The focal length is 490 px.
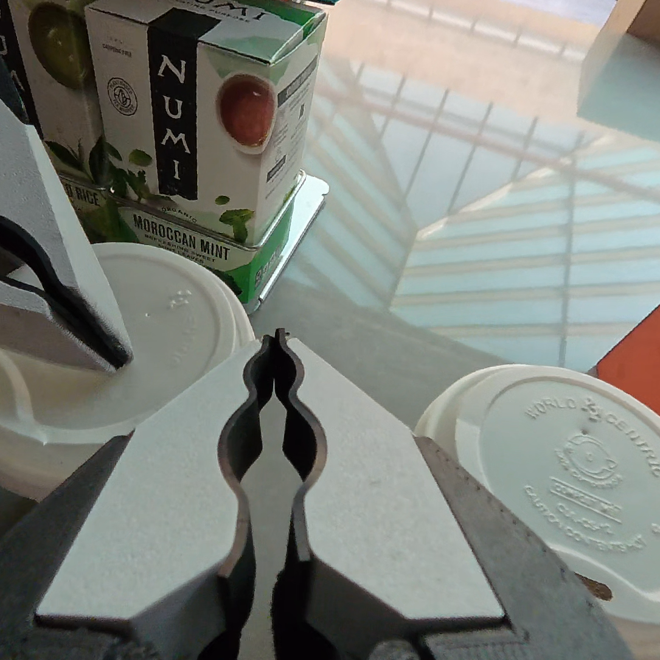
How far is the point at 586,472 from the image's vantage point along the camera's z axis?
0.477 ft

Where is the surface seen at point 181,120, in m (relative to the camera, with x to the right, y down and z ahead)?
(-0.070, -0.093, 0.230)

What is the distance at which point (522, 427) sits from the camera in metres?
0.152

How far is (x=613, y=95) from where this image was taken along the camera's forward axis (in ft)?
2.177

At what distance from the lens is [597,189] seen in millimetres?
508

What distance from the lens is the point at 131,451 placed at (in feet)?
0.275

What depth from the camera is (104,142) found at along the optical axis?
0.824 ft

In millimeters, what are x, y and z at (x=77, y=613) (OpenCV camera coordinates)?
(-33, 37, 56)

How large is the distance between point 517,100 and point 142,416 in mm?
606

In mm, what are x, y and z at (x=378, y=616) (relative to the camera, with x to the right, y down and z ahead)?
(6, 39, 62)

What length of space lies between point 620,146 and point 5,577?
0.654 meters

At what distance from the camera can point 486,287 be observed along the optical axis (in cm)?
38.1

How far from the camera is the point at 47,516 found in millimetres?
69

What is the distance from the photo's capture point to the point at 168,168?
24.9 centimetres
